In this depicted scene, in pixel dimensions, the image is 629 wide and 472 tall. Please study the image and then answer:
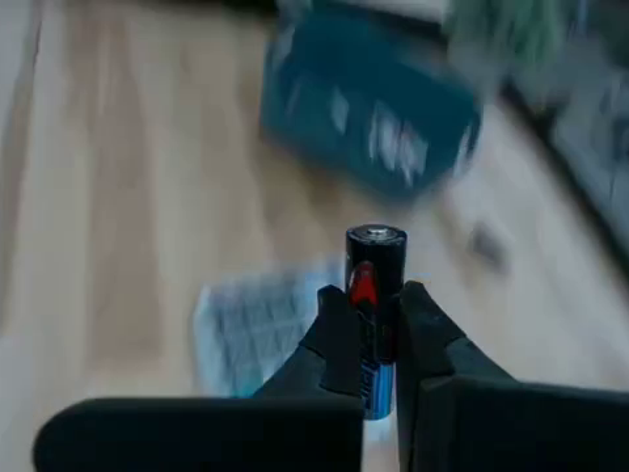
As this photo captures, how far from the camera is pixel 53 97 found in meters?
0.36

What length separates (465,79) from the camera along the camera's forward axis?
23.16 inches

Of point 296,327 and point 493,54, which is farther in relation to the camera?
point 493,54

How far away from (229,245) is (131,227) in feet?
0.24

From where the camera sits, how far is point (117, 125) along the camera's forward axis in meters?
0.36

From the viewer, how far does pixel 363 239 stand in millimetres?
101

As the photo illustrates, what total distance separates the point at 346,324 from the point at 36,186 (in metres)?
0.31

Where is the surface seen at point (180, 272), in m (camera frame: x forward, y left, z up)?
(0.310, 0.099, -0.027)

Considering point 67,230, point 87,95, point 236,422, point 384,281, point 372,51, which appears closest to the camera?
point 236,422

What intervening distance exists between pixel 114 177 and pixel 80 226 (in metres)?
0.05

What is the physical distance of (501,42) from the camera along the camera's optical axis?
522 millimetres

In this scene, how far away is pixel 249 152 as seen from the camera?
15.60 inches

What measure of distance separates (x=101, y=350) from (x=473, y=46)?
0.55 m

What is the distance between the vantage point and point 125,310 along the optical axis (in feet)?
0.93

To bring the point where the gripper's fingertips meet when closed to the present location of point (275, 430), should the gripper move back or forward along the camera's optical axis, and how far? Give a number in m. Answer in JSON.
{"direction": "back", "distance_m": 0.074}

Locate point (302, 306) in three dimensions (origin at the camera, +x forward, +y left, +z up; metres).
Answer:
(0.310, 0.009, -0.051)

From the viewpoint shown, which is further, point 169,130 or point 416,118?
point 416,118

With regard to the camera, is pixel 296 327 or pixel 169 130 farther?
pixel 169 130

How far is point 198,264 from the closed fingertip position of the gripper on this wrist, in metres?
0.23

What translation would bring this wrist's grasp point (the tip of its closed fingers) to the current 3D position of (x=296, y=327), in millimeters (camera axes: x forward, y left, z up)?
(190, 22, -46)

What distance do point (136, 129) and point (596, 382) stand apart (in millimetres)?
471

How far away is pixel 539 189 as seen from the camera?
1.705 ft

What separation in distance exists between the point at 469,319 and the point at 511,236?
131 mm

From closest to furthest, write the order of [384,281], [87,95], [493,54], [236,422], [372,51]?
1. [236,422]
2. [384,281]
3. [87,95]
4. [372,51]
5. [493,54]

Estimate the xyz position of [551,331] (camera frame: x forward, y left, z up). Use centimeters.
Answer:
(39.8, -22.3, -9.0)

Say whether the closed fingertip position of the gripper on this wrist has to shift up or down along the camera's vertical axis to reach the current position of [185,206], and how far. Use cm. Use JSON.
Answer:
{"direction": "up", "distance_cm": 4.3}

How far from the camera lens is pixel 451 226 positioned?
0.43 m
